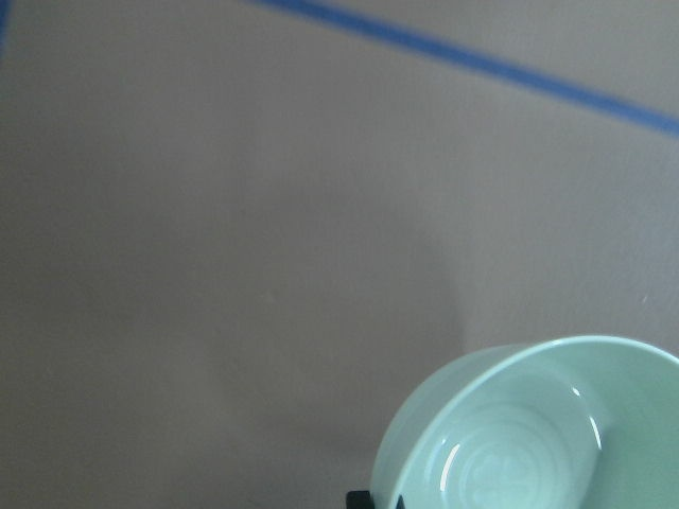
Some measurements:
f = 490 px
Input: Find the distance between point (258, 479) and the camera. Give it in cm.
Output: around 25.8 cm
Input: Compared with point (528, 53), is point (174, 120) closer to the camera? Reply YES or NO.
Output: YES
Input: So how far away from us is point (47, 228) in this picture (cm)?
Output: around 24.5 cm
Input: Point (262, 296) — depth (cm)?
Output: around 26.3 cm
Input: Please estimate how far point (258, 479) lies from point (174, 120). Give it in cm.
Output: around 19.3 cm
Input: From the camera's point of view, is point (379, 402) more than 66 cm away? Reply YES or NO.
Output: NO
